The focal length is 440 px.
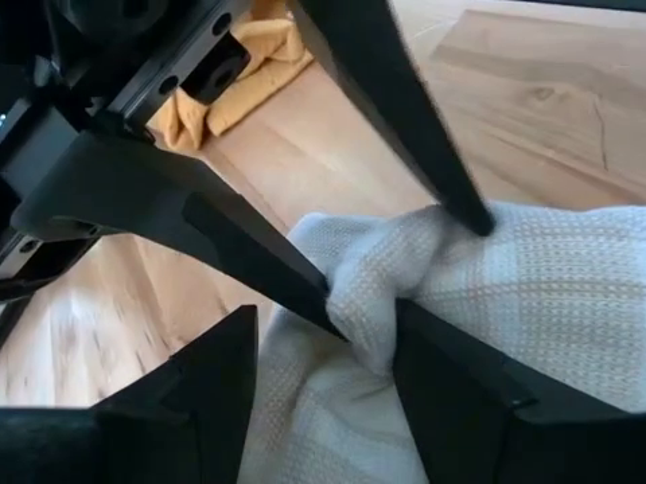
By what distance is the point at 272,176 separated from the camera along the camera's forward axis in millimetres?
247

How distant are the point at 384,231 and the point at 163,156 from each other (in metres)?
0.061

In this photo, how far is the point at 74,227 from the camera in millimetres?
110

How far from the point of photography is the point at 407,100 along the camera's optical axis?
0.098 meters

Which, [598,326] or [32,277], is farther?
[32,277]

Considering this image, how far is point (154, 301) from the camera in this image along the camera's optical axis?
28.2 centimetres

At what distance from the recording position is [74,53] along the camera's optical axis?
99mm

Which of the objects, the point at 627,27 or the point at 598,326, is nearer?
the point at 598,326

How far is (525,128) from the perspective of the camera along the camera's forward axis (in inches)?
6.27

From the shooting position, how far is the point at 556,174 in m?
0.147

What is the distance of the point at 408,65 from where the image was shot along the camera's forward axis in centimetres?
9.7

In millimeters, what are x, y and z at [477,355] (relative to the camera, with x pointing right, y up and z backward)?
(26, -20, -77)

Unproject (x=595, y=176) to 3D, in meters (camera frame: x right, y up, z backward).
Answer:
(0.083, 0.020, -0.139)

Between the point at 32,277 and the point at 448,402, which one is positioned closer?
the point at 448,402

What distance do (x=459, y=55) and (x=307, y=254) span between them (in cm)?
12.2

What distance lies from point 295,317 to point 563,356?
6.5 centimetres

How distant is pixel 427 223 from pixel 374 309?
0.026m

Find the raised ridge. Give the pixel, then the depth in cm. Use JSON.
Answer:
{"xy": [373, 303], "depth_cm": 10.3}
